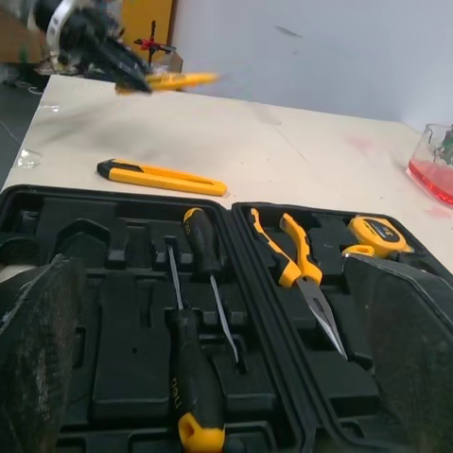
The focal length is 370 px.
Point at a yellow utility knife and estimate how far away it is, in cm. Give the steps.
Pixel: (120, 170)
Opposite edges: (98, 166), (225, 190)
Apparent size = sqrt((225 - 98)^2 + (190 - 166)^2) = 129 px
Actual size: about 14.0 cm
Depth = focal length * actual size / apparent size = 370 * 14.0 / 129 = 40.2 cm
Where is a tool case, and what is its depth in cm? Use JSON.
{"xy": [295, 397], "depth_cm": 19.8}
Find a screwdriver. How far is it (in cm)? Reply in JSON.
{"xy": [198, 226], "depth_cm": 31.1}
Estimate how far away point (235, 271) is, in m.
0.28
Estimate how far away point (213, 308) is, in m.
0.25
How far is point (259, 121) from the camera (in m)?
0.67
